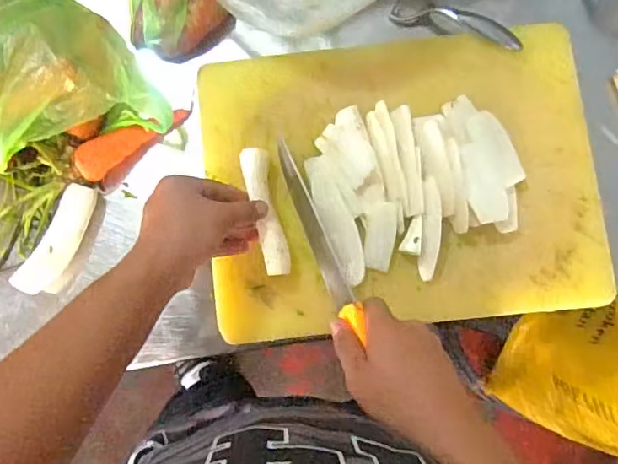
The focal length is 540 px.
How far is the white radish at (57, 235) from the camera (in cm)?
57.8
